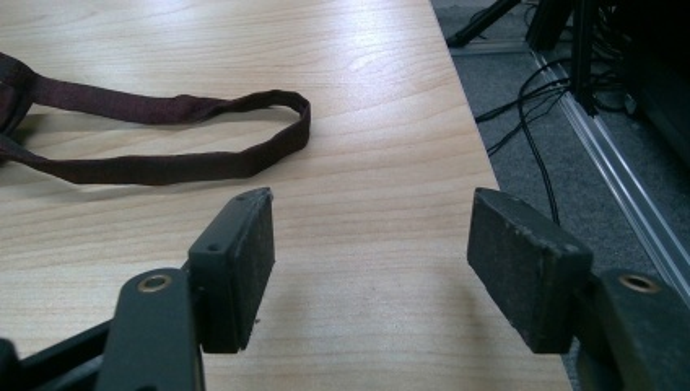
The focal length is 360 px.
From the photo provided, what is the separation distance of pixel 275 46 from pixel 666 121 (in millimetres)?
1115

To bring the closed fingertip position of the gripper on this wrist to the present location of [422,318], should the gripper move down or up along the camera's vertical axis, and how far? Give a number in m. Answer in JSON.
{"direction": "down", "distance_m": 0.031}

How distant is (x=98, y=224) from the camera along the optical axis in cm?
13.4

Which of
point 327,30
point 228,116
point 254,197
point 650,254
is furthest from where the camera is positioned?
point 650,254

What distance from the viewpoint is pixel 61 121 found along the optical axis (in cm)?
16.8

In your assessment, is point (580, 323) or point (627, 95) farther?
point (627, 95)

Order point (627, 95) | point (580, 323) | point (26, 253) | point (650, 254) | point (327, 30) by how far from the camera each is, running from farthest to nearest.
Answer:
point (627, 95) > point (650, 254) > point (327, 30) > point (26, 253) > point (580, 323)

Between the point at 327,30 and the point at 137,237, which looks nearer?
the point at 137,237

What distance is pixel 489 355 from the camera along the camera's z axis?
10.0cm

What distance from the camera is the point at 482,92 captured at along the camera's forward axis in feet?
3.794

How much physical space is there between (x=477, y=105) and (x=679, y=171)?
1.791 feet

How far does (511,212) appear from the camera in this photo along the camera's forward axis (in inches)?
3.21

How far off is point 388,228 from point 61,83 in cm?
17.1

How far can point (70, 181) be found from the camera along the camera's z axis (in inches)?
5.60

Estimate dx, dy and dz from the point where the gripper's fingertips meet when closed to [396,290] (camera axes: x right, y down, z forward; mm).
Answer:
(8, 24, 0)

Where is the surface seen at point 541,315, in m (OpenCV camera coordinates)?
(0.039, 0.024, 0.069)

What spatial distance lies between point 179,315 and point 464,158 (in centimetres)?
11.8

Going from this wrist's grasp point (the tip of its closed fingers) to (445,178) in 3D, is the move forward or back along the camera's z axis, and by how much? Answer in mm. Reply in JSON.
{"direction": "forward", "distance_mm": 24}

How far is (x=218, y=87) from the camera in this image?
17.7 centimetres

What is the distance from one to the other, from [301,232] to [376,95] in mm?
78

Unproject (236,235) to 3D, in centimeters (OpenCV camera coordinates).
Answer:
(-2.2, 0.8, 7.3)

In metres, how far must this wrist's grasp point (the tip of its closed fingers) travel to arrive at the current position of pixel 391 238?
0.016

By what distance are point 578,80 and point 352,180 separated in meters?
1.228

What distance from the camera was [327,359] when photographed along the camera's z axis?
0.336 feet

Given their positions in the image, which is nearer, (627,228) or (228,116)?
(228,116)

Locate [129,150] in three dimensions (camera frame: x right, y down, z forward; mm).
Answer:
(-95, -20, 155)

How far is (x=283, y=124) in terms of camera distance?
0.519ft
